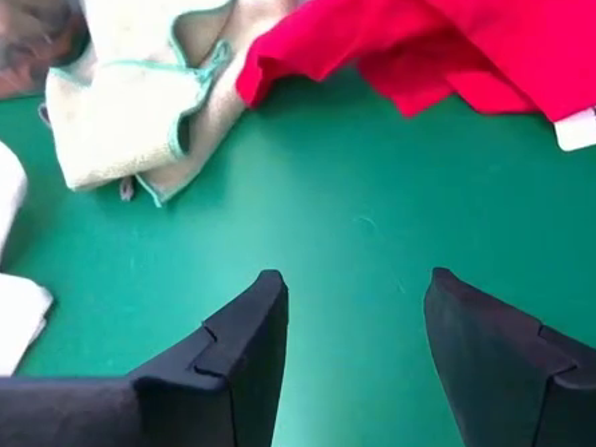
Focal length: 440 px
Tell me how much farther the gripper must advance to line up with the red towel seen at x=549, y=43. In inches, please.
About 7.0 in along the axis.
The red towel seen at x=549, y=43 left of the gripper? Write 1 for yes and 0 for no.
0
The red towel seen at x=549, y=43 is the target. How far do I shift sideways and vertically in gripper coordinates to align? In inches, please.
It's 5.1 in to the right and 2.6 in up in the gripper's frame.
